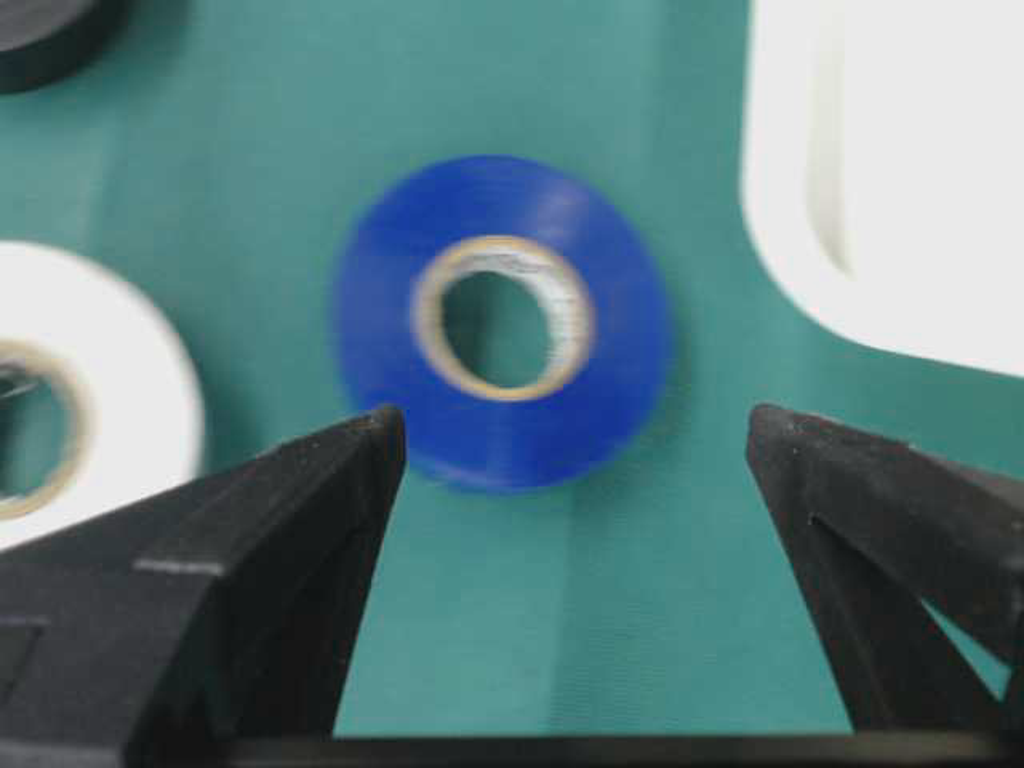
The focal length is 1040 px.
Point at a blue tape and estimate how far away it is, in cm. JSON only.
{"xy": [474, 440], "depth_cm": 21.9}
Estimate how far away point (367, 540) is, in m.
0.138
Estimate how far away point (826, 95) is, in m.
0.270
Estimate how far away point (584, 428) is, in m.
0.224
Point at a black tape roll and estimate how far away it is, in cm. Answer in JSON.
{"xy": [48, 36], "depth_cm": 21.9}
